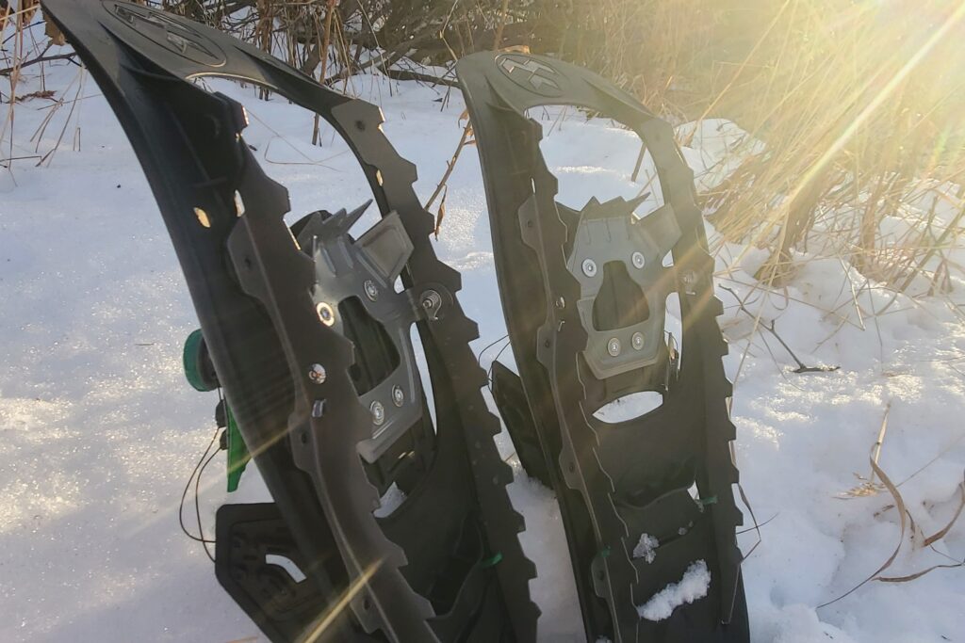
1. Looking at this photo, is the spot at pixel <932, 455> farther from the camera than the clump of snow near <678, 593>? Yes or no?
yes
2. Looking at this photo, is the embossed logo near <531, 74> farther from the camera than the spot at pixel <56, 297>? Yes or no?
no
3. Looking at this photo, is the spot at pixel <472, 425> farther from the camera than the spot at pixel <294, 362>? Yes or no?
yes
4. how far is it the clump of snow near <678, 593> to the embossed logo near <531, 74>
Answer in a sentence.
The distance is about 51 cm.
